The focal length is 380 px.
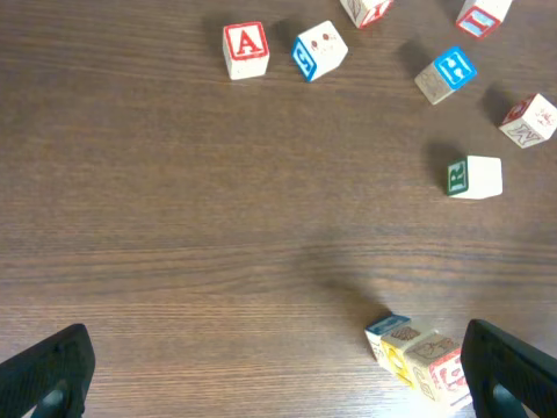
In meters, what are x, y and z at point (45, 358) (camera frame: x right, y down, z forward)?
(-0.048, 0.031, 0.077)

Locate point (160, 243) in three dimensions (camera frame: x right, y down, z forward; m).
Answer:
(-0.090, 0.026, 0.288)

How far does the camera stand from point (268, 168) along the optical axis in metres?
0.310

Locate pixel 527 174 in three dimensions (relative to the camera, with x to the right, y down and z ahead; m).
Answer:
(0.232, -0.032, 0.348)

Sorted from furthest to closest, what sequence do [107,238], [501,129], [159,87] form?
[501,129] → [159,87] → [107,238]

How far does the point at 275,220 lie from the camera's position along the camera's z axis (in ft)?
1.000

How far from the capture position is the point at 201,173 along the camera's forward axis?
11.83 inches

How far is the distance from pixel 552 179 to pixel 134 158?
377 millimetres

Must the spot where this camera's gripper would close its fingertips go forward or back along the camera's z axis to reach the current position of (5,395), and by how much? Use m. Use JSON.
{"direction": "back", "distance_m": 0.029}

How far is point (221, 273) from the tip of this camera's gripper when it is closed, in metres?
0.203

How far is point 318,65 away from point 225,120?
0.086 metres

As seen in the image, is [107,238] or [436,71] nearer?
[107,238]

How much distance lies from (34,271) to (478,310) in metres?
0.356

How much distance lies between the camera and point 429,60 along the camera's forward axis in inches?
13.74

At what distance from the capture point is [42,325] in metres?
0.267

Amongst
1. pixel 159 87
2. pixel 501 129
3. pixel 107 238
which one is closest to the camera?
pixel 107 238

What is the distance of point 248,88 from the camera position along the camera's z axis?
1.039 ft

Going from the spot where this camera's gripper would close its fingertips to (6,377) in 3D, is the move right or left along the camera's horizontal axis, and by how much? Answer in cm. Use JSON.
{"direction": "left", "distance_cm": 4.9}

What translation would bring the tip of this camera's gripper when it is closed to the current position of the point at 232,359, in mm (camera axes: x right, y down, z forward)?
(-34, 80, 190)

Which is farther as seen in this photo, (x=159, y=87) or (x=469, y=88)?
(x=469, y=88)

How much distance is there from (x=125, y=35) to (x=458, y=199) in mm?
316

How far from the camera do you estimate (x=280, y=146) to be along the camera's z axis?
0.314 m

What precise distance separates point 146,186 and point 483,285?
0.295 meters

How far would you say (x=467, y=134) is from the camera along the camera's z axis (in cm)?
34.4

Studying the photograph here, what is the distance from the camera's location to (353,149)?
32.4cm

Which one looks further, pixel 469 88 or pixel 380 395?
pixel 469 88

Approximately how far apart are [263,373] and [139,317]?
10.3 centimetres
